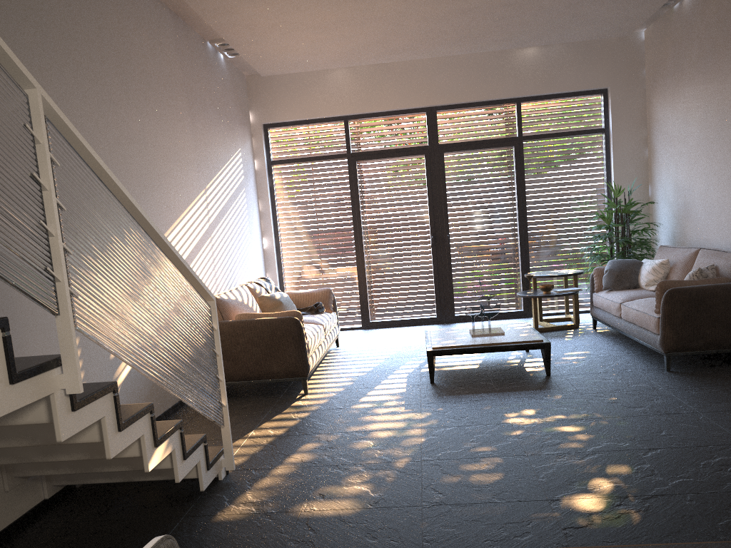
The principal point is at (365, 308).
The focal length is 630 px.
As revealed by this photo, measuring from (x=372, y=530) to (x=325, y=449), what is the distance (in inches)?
46.8

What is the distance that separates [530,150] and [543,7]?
7.54 feet

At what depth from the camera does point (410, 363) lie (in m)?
6.34

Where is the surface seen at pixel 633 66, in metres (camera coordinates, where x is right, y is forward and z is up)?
(3.40, 8.01, 3.08)

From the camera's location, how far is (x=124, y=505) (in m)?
3.40

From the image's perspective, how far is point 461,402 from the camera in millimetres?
4815

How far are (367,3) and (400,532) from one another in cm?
484

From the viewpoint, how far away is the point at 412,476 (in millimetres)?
3461

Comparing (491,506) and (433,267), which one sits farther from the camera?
(433,267)

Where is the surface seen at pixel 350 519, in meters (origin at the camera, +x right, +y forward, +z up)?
(-0.07, 3.00, -1.00)

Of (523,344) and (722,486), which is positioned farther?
(523,344)

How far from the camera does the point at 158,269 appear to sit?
2858 millimetres

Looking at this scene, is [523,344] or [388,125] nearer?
[523,344]

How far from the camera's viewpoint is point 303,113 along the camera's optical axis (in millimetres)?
8422

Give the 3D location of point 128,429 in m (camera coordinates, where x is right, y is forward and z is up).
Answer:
(-0.96, 2.58, -0.49)

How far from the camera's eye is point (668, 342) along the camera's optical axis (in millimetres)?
5137

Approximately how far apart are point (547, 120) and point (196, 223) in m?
4.90

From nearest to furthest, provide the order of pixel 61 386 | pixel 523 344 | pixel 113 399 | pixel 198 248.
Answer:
pixel 61 386, pixel 113 399, pixel 523 344, pixel 198 248

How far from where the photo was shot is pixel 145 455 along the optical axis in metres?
2.72

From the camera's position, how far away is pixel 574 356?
19.8 ft

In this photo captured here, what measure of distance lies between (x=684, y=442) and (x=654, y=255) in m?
4.68

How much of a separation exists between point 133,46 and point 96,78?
81 centimetres

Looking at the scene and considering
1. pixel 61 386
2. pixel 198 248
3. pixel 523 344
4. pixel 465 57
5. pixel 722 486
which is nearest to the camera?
pixel 61 386
